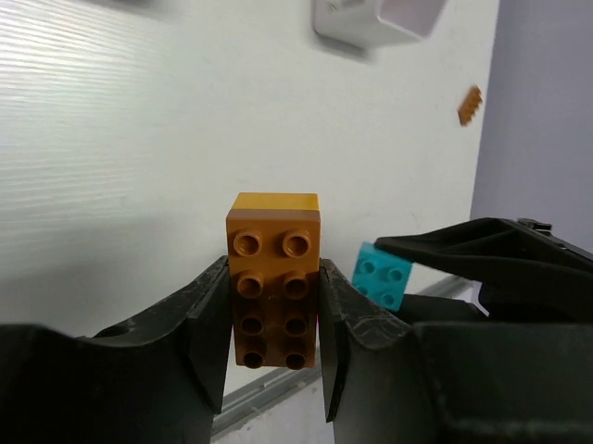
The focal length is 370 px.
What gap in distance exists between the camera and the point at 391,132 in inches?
18.31

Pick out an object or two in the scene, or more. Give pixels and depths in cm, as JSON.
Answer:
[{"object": "orange brick", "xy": [275, 278], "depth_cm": 13.2}, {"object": "yellow brick", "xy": [275, 200], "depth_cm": 14.2}]

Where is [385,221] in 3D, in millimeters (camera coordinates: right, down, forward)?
(132, -5, 497)

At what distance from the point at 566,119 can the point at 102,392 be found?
2.596 ft

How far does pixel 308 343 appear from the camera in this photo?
0.468 ft

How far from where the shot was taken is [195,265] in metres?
0.304

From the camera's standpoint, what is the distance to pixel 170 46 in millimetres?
254

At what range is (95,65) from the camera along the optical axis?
22.5 cm

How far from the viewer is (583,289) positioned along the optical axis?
6.02 inches

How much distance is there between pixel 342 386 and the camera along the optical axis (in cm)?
7.3

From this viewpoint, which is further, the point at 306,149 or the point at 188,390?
the point at 306,149

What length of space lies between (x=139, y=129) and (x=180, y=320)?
207 mm

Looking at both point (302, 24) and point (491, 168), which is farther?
point (491, 168)

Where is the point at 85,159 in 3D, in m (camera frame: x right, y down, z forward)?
(-0.131, -0.042, 0.232)

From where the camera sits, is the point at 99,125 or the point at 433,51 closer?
the point at 99,125

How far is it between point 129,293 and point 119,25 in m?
0.183

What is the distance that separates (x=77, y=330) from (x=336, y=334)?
0.236 metres

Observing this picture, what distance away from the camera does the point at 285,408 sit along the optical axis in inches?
16.67
